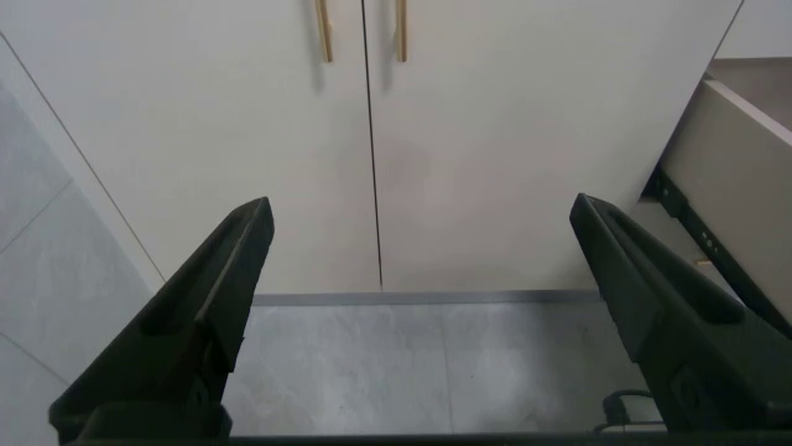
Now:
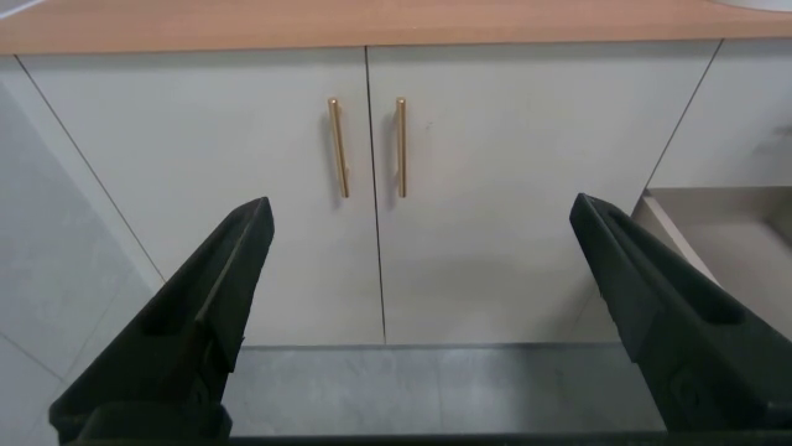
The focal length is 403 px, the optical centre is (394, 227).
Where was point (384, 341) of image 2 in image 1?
[380, 288]
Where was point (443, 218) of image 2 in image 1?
[452, 106]
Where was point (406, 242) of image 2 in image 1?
[406, 143]
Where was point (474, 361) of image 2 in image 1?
[485, 316]
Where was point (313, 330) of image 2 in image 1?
[297, 272]
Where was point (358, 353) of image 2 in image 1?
[351, 309]
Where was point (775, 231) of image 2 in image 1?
out of view
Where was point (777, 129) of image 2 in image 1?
out of view
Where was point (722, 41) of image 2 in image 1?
out of view
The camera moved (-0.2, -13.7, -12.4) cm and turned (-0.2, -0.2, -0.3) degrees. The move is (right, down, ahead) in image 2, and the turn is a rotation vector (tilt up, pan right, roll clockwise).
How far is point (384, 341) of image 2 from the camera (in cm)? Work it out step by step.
Match in image 1: (380, 288)
Lens distortion: small
Without the rotation = (380, 288) rotated by (0.2, 0.2, 0.3) degrees = (381, 286)
Disparity in y = 286 - 341 = -55 px
Pixels from centre = 286 - 227 = 59 px
Depth = (focal length * move down - pixels from centre * move ahead) / disparity = (403 * (-13.7) - 59 * (-12.4)) / (-55) = (-5521.1 - (-731.6)) / (-55) = -4789.5 / (-55) = 87.1 cm
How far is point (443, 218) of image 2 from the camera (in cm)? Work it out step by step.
Match in image 1: (452, 106)
Lens distortion: small
Without the rotation = (452, 106) rotated by (0.2, 0.2, 0.3) degrees = (454, 105)
Disparity in y = 105 - 218 = -113 px
Pixels from centre = 105 - 227 = -122 px
Depth = (focal length * move down - pixels from centre * move ahead) / disparity = (403 * (-13.7) - (-122) * (-12.4)) / (-113) = (-5521.1 - 1512.8) / (-113) = -7033.9 / (-113) = 62.2 cm
